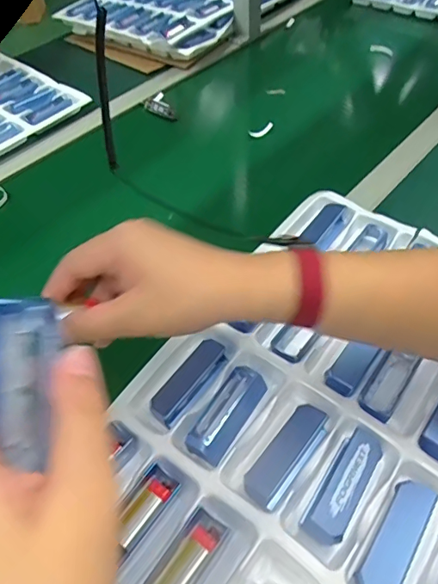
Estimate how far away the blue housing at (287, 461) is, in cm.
35.7
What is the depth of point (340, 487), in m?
0.326
